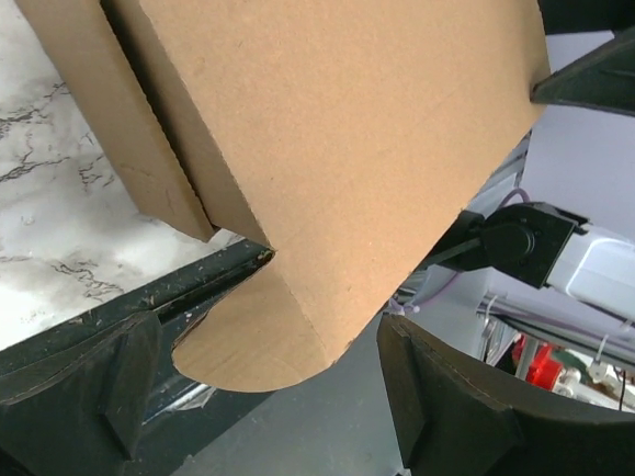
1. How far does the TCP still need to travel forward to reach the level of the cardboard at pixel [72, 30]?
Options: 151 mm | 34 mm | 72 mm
72 mm
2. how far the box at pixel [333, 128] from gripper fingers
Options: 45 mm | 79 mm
79 mm
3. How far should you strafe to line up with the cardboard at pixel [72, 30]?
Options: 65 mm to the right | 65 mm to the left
65 mm to the left
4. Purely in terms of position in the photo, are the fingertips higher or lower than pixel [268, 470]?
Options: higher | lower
higher
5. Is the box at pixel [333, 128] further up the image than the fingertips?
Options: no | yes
yes
